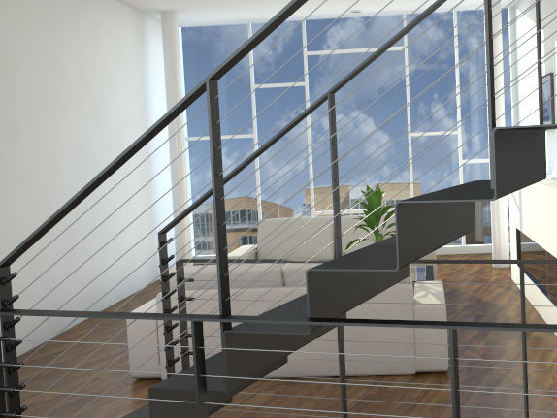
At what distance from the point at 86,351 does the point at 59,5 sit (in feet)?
7.85

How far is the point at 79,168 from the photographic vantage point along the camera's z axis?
6.19 m

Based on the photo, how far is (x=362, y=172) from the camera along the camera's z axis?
28.3 feet

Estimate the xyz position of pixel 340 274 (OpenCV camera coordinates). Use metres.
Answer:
(0.17, 0.18, 2.40)

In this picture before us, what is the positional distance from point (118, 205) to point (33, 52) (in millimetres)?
1746

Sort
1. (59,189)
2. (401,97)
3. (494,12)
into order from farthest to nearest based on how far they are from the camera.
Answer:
(401,97) > (494,12) > (59,189)

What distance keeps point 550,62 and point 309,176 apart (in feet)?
9.93

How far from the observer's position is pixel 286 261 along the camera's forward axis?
329cm

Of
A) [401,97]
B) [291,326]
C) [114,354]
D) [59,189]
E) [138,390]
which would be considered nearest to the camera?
[291,326]

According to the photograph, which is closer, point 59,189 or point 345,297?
point 345,297

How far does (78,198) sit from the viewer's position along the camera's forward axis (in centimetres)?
247

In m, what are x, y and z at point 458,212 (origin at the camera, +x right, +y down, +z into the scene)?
(0.57, 0.01, 2.68)

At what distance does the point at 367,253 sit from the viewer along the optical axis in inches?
95.4

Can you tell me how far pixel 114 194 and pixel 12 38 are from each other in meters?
1.90

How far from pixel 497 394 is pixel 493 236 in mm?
3861

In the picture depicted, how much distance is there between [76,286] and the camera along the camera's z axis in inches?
238

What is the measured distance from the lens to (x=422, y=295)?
14.4 feet

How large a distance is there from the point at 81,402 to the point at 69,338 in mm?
1525

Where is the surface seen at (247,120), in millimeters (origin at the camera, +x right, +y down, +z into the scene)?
(-305, -895, 8761)

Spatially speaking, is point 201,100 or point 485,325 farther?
point 201,100

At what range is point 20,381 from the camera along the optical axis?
4563 mm

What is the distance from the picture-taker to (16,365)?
100 inches

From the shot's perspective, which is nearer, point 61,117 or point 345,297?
point 345,297
